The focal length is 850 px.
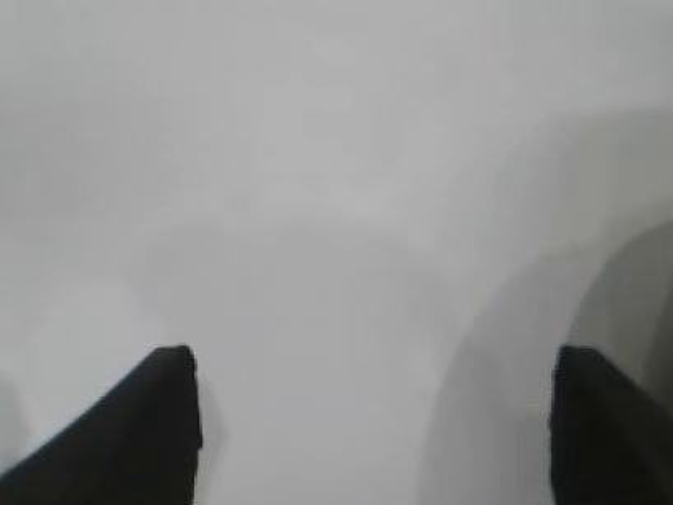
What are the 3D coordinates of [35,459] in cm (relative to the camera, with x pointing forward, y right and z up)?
(9.2, -3.1, -2.1)

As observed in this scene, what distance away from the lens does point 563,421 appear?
11.6 centimetres

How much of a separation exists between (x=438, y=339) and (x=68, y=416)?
0.128 m

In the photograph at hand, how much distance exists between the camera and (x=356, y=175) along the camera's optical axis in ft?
1.007

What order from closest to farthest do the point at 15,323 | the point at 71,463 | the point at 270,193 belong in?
the point at 71,463 < the point at 15,323 < the point at 270,193

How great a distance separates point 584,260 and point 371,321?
0.110m

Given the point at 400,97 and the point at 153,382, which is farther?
the point at 400,97

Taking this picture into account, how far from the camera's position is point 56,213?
0.821ft

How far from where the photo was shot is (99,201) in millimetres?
257

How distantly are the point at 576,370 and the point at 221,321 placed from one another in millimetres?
168

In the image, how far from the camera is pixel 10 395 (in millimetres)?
230

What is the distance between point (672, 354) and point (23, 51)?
0.272 metres

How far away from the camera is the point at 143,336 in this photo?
252mm

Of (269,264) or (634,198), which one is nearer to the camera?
(269,264)

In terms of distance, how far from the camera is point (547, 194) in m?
0.351

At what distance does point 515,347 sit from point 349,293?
7.1 cm

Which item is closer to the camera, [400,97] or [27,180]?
[27,180]

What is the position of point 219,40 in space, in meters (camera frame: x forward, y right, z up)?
(0.296, -0.041, 0.074)

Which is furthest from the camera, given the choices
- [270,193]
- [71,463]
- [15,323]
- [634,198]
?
[634,198]

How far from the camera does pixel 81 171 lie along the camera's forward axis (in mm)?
258

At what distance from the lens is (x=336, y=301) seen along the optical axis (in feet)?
0.941

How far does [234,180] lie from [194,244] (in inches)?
1.08

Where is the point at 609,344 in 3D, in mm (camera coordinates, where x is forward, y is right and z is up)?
(339, 110, -37)
